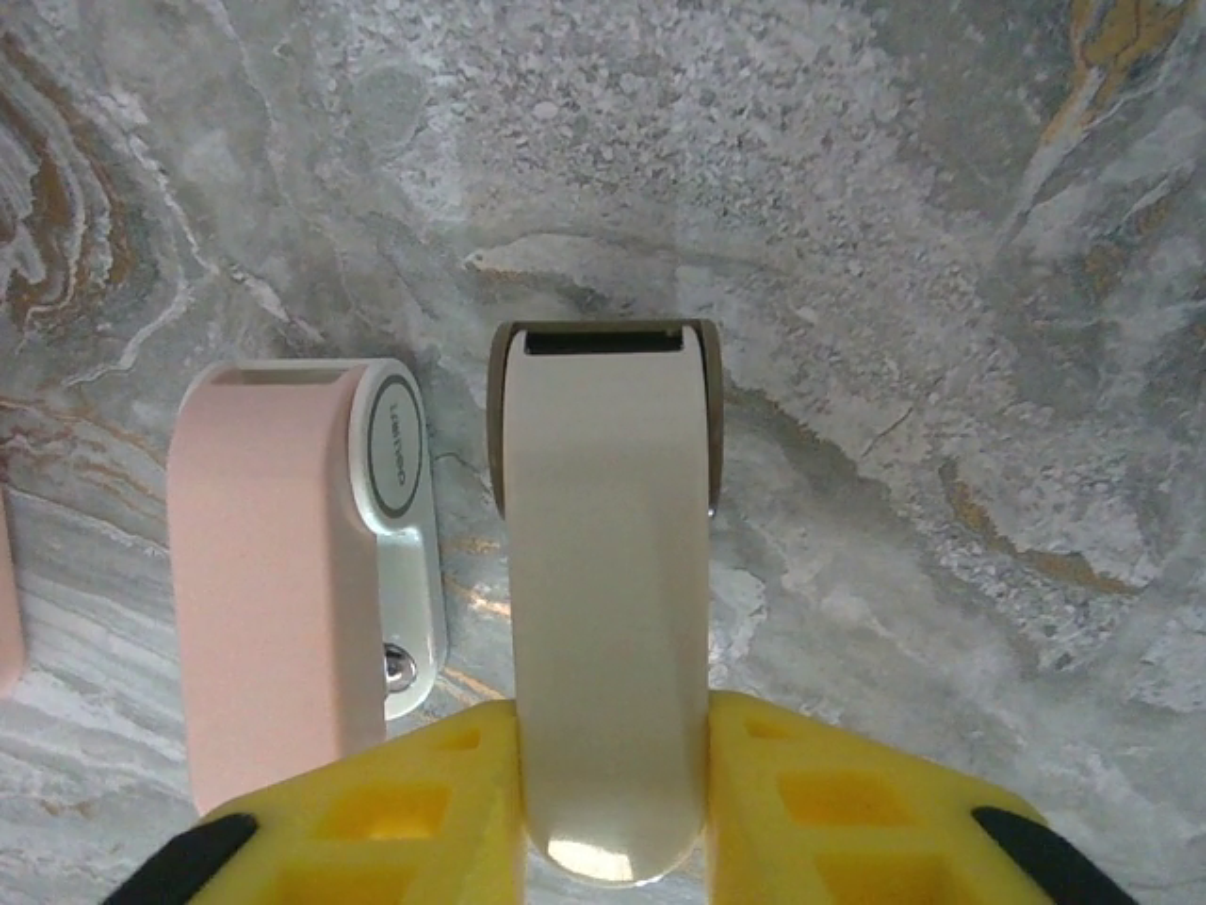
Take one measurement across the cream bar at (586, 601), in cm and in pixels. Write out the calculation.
Actual size ≈ 2.1 cm
Edge pixels: (511, 601), (707, 601)
Apparent size = 707 − 511 = 196 px
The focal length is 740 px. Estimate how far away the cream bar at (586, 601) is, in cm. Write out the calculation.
Depth = focal length × actual size / apparent size = 740 × 2.1 / 196 = 7.9 cm
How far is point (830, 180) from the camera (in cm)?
10.5
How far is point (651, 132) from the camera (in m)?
0.105
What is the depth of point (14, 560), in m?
0.137
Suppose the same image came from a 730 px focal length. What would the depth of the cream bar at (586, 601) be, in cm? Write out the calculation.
Depth = focal length × actual size / apparent size = 730 × 2.1 / 196 = 7.8 cm
